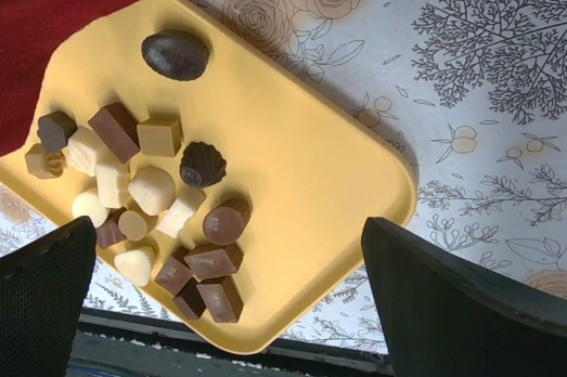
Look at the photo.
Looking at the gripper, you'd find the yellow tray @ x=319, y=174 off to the right in this shot.
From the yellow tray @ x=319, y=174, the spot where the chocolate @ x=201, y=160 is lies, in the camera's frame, 6.9 centimetres left, 0.8 centimetres up and 1.7 centimetres forward.
